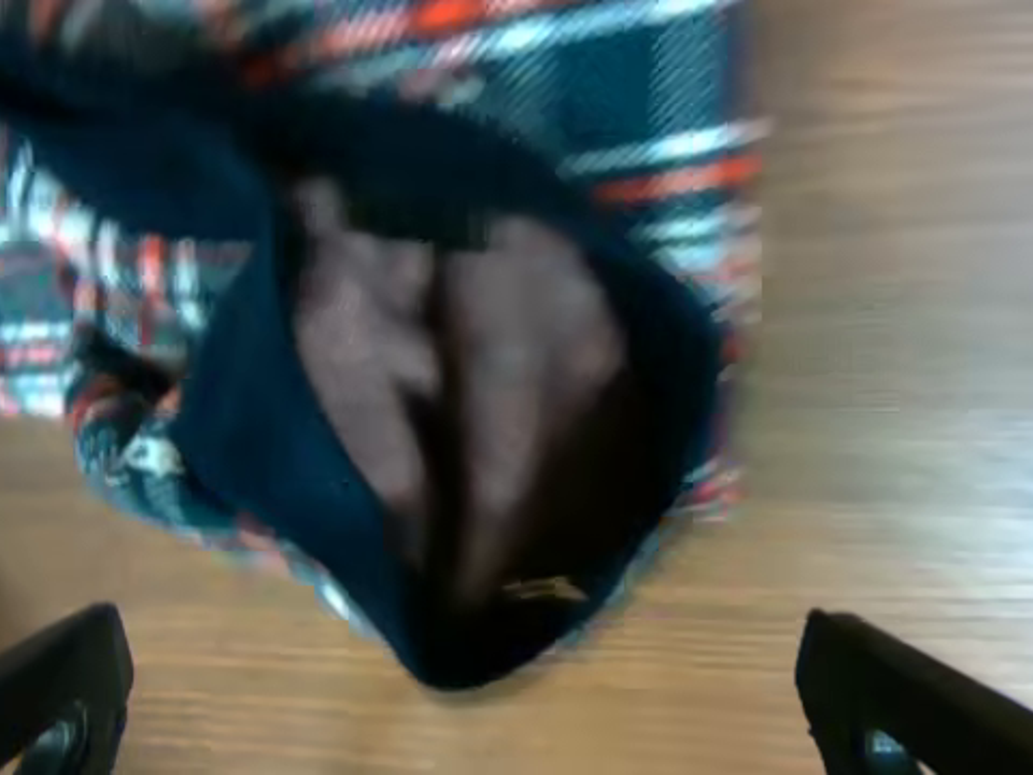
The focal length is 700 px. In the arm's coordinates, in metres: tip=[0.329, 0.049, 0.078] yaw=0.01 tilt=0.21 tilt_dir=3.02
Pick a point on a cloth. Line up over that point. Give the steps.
Cloth: pixel (442, 410)
Spot straight below the gripper: (551, 398)
Offset right in the image ≈ -0.027 m
Offset up in the image ≈ -0.004 m
Image right, in the arm's axes = (cos(yaw), sin(yaw)) = (cos(0.01), sin(0.01)) = (1.000, 0.010)
Image up, in the arm's axes = (-sin(yaw), cos(yaw)) = (-0.010, 1.000)
Move = offset right × image right + offset up × image up = -0.027 × (1.000, 0.010) + (-0.004) × (-0.010, 1.000) = (-0.027, -0.004) m
Goal = tip + move = (0.329, 0.049) + (-0.027, -0.004) = (0.302, 0.045) m
Distance to move = √((-0.027)² + (-0.004)²) = 0.027 m
Already lined up (within 0.02 m)? 0.027 ≥ 0.02, so no
